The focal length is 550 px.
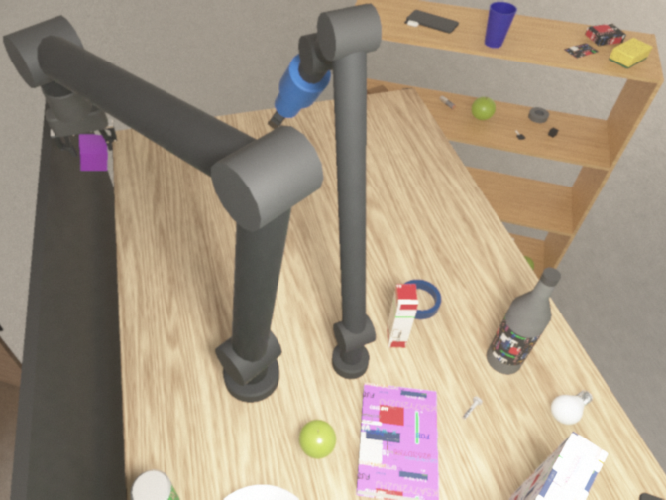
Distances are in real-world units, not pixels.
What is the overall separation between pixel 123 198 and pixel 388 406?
899 mm

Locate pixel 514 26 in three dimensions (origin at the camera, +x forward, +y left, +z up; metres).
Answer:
(1.742, -0.557, 0.687)

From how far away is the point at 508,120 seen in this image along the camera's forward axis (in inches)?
77.11

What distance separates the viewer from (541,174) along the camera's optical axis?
276.4 centimetres

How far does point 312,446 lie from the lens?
102.2 cm

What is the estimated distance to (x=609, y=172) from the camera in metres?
1.829

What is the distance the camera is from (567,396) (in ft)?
3.688

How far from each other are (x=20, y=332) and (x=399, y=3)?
71.19 inches

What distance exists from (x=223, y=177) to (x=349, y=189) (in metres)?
0.287

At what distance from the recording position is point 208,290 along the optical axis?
1305 millimetres

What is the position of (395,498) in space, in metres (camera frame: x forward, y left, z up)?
(1.021, -0.114, -0.453)

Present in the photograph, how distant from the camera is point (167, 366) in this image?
1171mm

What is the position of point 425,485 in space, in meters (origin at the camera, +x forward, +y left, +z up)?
(1.016, -0.167, -0.426)

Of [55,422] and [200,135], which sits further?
[55,422]

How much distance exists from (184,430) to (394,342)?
1.552 ft

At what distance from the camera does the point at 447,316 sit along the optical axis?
1.292 meters

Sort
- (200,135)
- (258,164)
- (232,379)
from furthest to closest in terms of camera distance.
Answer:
(232,379), (200,135), (258,164)

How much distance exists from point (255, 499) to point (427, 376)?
1.420 ft

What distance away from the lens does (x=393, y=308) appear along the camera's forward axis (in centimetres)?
116.0

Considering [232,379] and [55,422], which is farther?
[232,379]

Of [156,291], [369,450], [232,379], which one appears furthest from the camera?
[156,291]

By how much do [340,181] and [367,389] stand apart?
47.7 centimetres

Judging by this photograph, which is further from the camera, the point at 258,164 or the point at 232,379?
the point at 232,379
